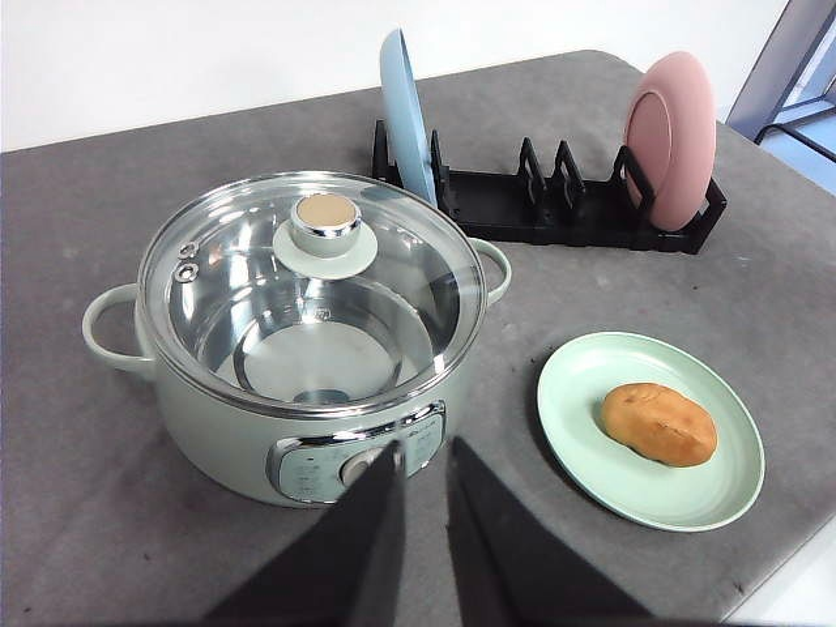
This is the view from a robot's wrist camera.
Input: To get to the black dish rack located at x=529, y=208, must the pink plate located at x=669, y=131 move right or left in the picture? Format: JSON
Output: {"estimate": "left"}
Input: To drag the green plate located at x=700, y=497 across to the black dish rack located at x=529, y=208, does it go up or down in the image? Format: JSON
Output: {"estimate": "up"}
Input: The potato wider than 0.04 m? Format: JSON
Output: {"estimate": true}
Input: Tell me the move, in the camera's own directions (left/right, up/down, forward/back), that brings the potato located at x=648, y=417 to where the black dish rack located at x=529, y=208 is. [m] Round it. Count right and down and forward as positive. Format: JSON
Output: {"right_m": -0.06, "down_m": -0.22, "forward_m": 0.24}
